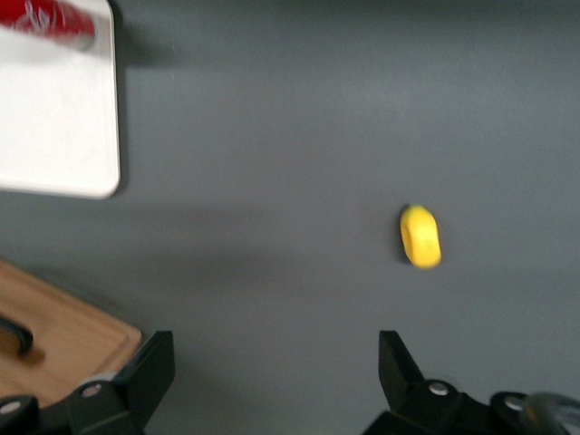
Given point (414, 68) and point (443, 283), return the one farther from the camera.
(A) point (443, 283) (B) point (414, 68)
-> A
What depth would a depth sensor at the camera report for point (110, 360)?
(A) 19.3 cm (B) 30.5 cm (C) 48.1 cm (D) 76.0 cm
-> C
Now find how far point (443, 283) is from point (110, 360).
(A) 100.7 cm (B) 49.0 cm (C) 23.8 cm
-> B
the depth at point (156, 136)?
(A) 89.4 cm (B) 169.2 cm (C) 47.2 cm
-> C
For this image, is point (242, 372) less than 93 cm away from the camera?
(A) No (B) Yes
-> B
How far away from the viewer does point (186, 131) sit?
(A) 93.5 cm (B) 47.0 cm (C) 11.9 cm (D) 23.6 cm
-> B
